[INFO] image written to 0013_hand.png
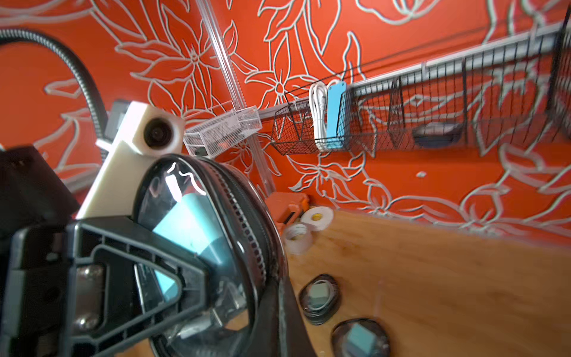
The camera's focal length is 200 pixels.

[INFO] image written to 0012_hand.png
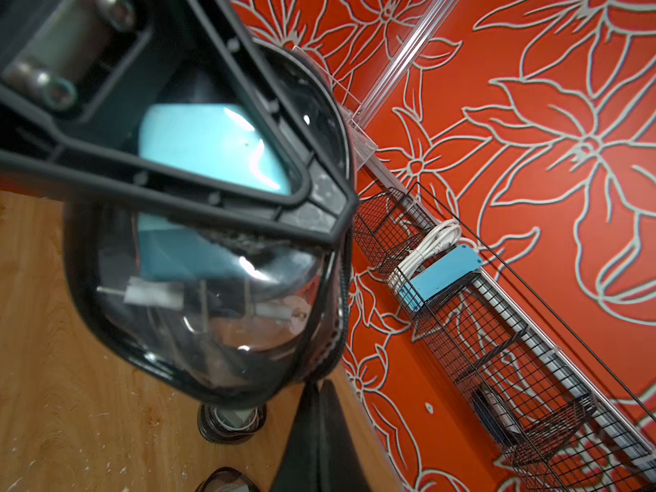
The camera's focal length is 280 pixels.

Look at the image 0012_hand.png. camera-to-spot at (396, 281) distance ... 520 millimetres.
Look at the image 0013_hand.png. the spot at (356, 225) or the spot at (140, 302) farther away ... The spot at (356, 225).
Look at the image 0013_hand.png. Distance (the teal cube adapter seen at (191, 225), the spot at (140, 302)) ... 58 millimetres.
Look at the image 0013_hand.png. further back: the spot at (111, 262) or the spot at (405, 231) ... The spot at (405, 231).
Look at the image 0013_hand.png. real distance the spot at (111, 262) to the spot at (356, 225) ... 664 millimetres.
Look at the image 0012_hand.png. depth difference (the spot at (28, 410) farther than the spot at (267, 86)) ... 252 millimetres.
